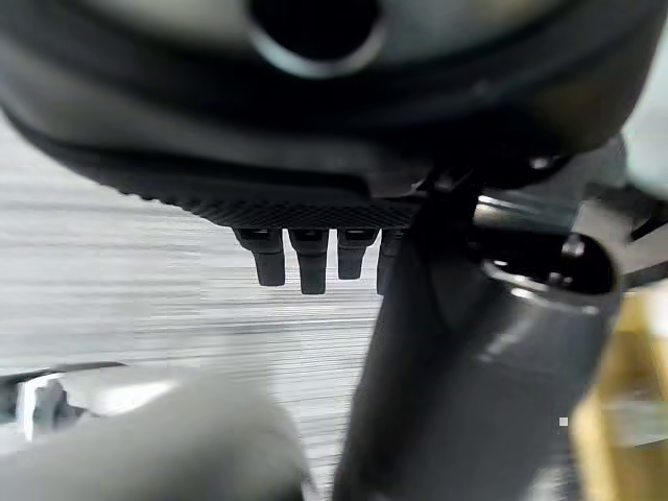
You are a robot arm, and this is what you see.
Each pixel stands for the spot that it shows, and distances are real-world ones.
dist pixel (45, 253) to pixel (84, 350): 7 in
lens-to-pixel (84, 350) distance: 20 in
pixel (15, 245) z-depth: 20 in
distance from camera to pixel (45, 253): 21 in
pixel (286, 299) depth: 23 in
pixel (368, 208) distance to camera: 3 in
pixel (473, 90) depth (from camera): 2 in
